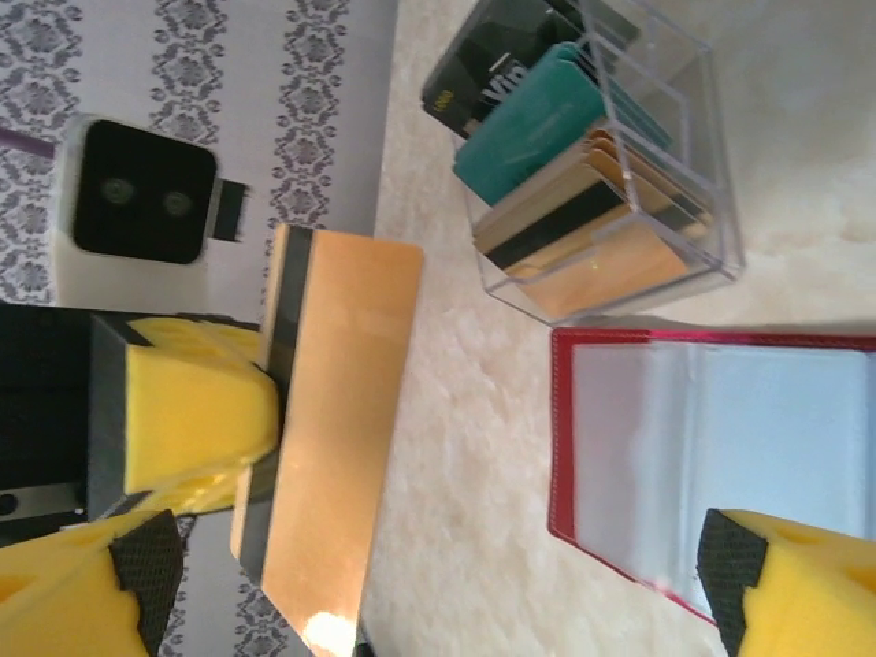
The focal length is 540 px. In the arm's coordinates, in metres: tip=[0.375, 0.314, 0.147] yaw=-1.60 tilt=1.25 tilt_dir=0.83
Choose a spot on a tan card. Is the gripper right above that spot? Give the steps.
Tan card: pixel (336, 411)
Going straight down, the gripper lands at: (867, 506)
Offset right in the picture ≈ -0.018 m
Offset up in the picture ≈ 0.022 m
Picture right, in the arm's axes = (cos(yaw), sin(yaw)) = (cos(-1.60), sin(-1.60)) = (-0.029, -1.000)
Picture up, in the arm's axes = (-sin(yaw), cos(yaw)) = (1.000, -0.029)
Move = offset right × picture right + offset up × picture up = -0.018 × (-0.029, -1.000) + 0.022 × (1.000, -0.029) = (0.023, 0.017) m
Target = tip + move = (0.375, 0.314) + (0.023, 0.017) = (0.398, 0.331) m
Distance to move = √(0.023² + 0.017²) = 0.029 m
Lined up (within 0.02 m)? 0.029 ≥ 0.02, so no
